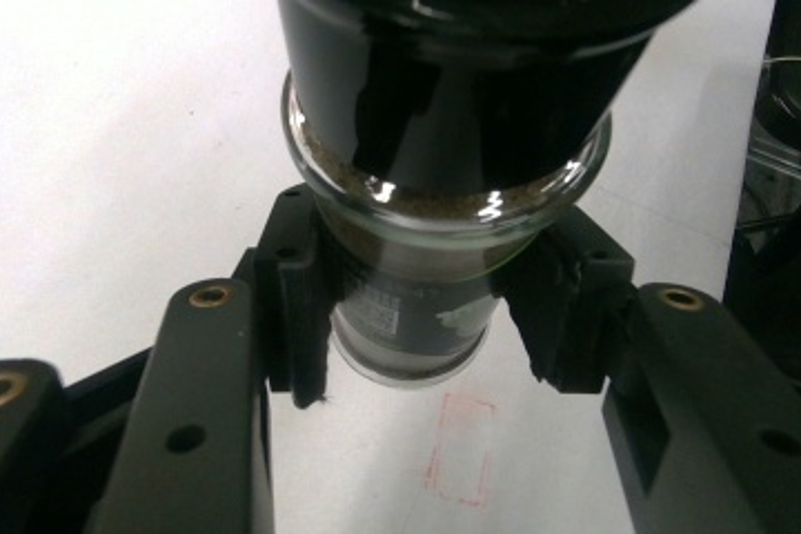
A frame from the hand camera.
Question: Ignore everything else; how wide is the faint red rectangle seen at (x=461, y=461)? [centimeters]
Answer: About 2.4 centimeters

